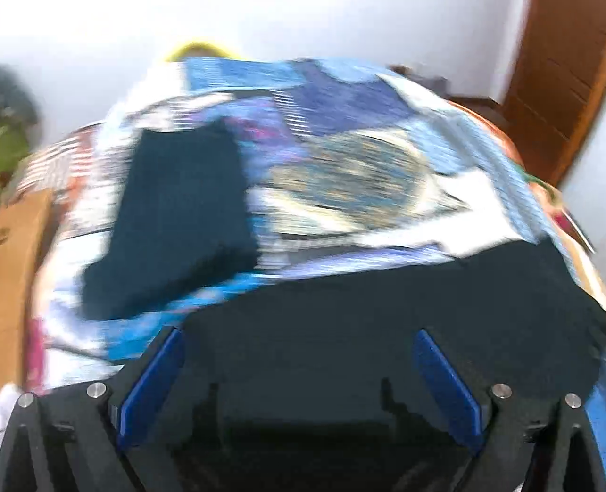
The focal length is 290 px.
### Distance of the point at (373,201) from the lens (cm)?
about 31.9 cm

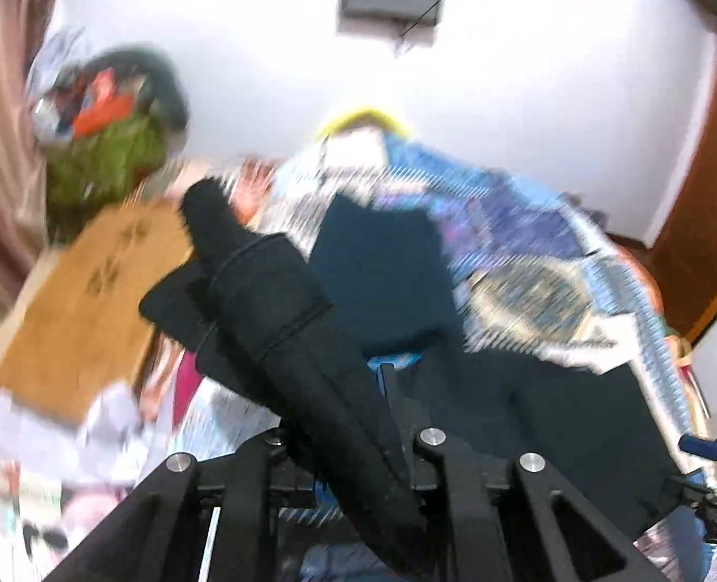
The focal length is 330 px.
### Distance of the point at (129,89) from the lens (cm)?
about 89.8 cm

